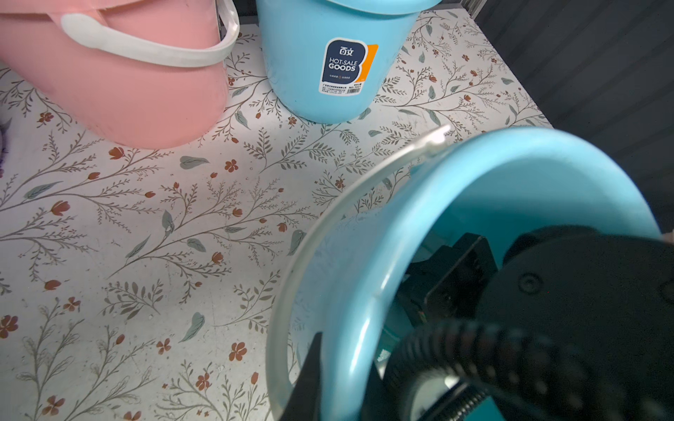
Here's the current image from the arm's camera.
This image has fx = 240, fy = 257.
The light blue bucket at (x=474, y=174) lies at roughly 7.4 cm from the camera.
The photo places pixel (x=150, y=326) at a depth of 22.9 cm.
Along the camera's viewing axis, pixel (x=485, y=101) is 45.4 cm out.
